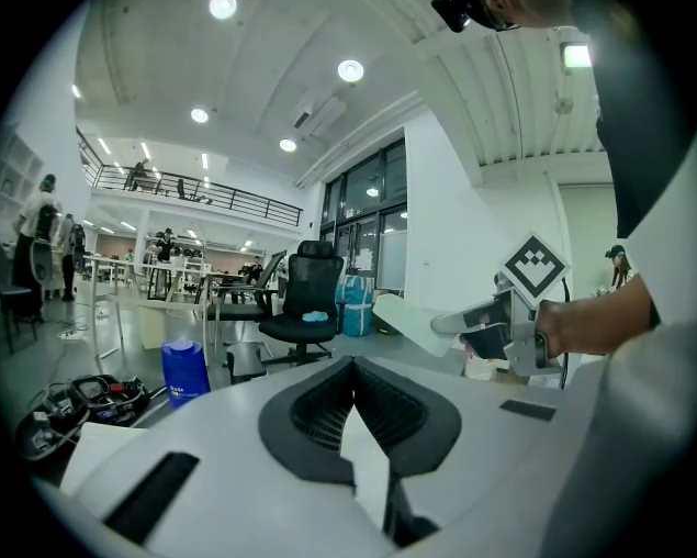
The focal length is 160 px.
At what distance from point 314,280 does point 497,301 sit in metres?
1.351

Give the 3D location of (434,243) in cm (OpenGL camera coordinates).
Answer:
(133.5, 55.7, -238.0)

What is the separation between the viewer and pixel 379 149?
3.709m

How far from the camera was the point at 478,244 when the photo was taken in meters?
1.886

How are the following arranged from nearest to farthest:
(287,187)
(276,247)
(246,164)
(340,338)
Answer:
(340,338) → (246,164) → (287,187) → (276,247)

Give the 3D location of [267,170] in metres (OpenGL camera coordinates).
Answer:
(-2.796, 3.709, -4.756)

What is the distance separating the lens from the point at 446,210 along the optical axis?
2.239m

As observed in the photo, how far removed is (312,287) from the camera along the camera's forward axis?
1.409 m

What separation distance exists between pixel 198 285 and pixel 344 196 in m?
4.405

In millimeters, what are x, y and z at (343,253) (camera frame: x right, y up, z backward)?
(-150, 706, -4476)

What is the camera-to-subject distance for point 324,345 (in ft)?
5.973

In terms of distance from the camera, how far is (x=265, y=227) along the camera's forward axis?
4759 mm

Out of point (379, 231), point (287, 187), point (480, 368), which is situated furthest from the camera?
point (287, 187)

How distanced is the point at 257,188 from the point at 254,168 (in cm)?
72.5

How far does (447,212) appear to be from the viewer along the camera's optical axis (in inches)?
87.77

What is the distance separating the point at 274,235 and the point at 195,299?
3.442m

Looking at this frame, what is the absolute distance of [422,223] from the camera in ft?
8.358

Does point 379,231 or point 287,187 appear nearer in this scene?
point 379,231

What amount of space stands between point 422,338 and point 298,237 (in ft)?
19.329

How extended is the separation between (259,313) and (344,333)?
1.383 metres

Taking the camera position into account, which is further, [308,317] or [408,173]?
[408,173]

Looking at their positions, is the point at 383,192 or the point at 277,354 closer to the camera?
the point at 277,354

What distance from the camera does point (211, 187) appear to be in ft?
12.310
